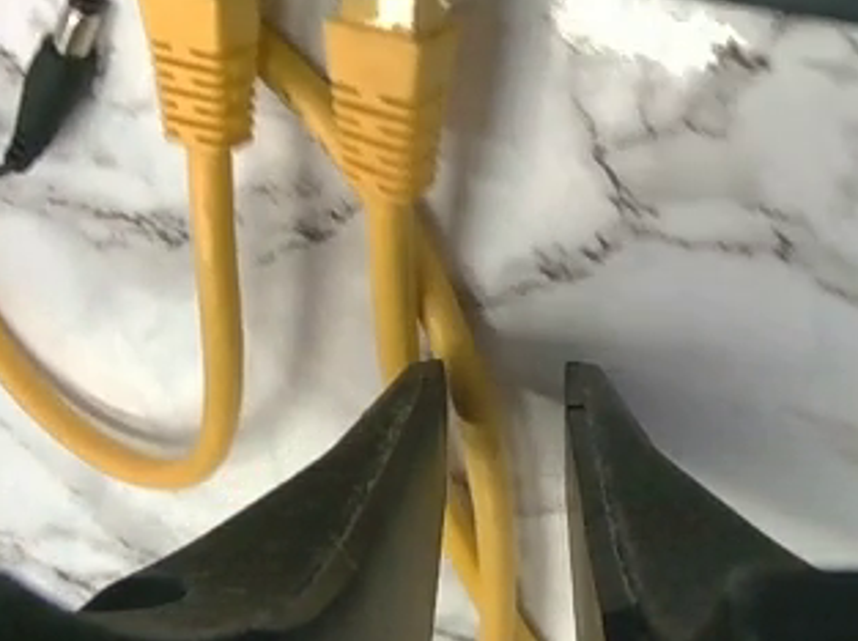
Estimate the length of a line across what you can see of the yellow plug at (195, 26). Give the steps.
True size ≈ 1.4 cm
Edges: (146, 26), (259, 26)
Apparent size = 259 - 146 = 113 px
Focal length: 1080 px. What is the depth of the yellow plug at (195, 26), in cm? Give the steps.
Depth = focal length × true size / apparent size = 1080 × 1.4 / 113 = 13.4 cm
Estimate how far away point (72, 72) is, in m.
0.164
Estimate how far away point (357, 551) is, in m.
0.083
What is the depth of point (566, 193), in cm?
14.0
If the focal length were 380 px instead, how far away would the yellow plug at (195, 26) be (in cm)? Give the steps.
Depth = focal length × true size / apparent size = 380 × 1.4 / 113 = 4.7 cm
